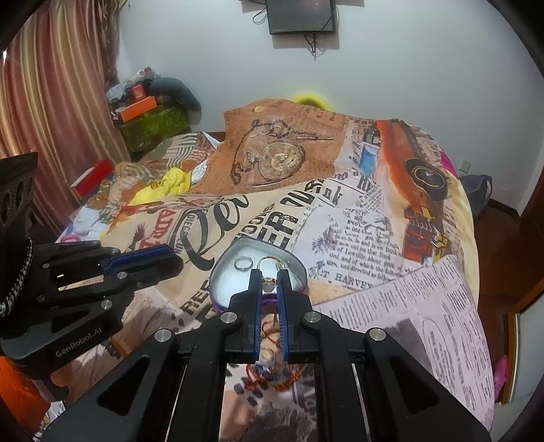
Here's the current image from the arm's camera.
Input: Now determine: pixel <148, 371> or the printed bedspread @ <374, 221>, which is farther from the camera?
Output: the printed bedspread @ <374, 221>
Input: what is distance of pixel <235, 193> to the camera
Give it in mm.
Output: 516mm
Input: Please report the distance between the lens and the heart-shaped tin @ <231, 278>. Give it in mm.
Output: 221mm
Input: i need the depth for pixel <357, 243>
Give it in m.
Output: 0.260m
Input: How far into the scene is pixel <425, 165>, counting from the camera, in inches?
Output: 18.2in
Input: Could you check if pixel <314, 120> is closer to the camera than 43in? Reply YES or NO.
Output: YES
